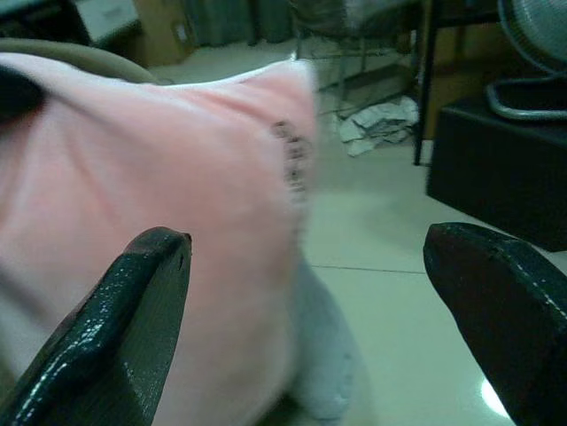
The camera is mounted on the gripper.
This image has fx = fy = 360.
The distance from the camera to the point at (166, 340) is 8.2 cm.
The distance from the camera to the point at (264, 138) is 25.0 cm.
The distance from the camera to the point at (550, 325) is 6.1 cm.
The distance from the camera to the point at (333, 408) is 66.3 cm.
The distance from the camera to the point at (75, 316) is 6.1 cm.
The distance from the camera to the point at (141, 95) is 20.1 cm.
